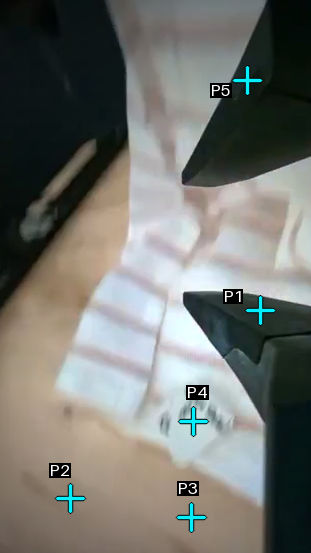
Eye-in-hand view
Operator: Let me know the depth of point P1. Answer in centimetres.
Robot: About 8.5cm from the camera.
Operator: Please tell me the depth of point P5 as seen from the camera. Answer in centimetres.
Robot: 6.4cm.
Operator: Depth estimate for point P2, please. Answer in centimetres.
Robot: I'd say 20.1cm.
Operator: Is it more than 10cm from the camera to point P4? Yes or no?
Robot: yes
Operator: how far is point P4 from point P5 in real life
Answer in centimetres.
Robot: Straight line: 18.0cm.
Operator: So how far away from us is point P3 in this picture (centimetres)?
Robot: I'd say 16.2cm.
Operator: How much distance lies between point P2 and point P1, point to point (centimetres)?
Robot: Approximately 18.9cm.
